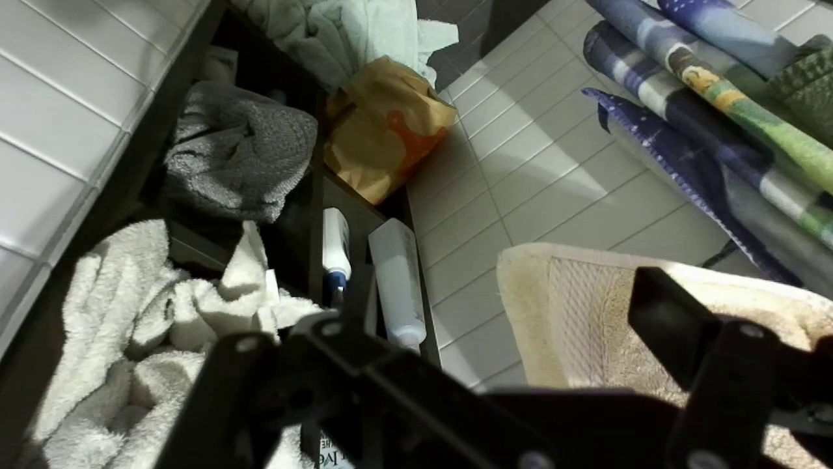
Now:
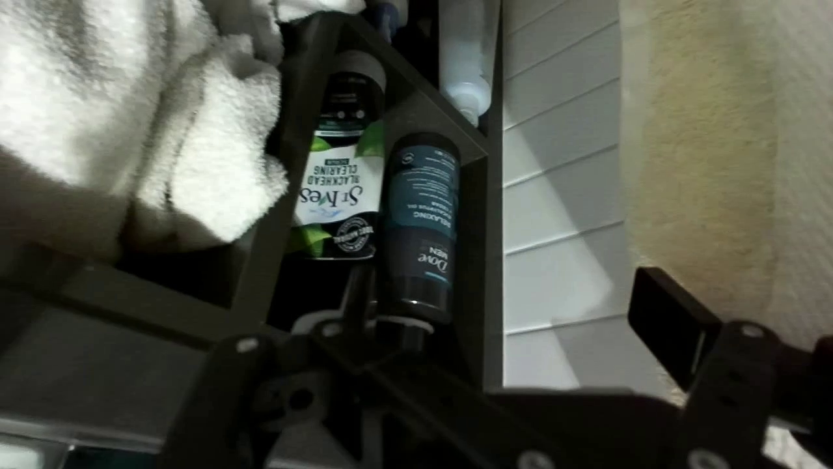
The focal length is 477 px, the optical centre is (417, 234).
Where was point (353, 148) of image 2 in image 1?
hidden
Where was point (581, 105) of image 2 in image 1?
[491, 328]
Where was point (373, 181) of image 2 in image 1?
hidden
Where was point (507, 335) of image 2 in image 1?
out of view
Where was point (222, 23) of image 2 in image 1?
hidden
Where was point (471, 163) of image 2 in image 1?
hidden
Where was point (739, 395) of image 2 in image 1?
on the gripper
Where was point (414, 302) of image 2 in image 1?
out of view
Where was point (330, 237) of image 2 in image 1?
out of view
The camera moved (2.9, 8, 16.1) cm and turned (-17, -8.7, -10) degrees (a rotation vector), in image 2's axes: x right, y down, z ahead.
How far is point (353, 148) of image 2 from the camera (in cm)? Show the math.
Match in image 1: hidden, so can't triangulate
Depth ≈ 33.2 cm
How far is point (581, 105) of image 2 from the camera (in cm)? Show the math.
Match in image 1: (491, 328)
Lens distortion: small
With the camera's turn undone = (491, 328) rotated by (17, 8.7, 10) degrees = (560, 204)
Shift in y = 204 - 105 = 99 px
Pixels from centre = 204 - 234 = -30 px
Depth = (focal length × move down - pixels from centre × move ahead) / shift = (477 × 8 - (-30) × 16.1) / 99 = (3816 - (-483)) / 99 = 4299 / 99 = 43.4 cm
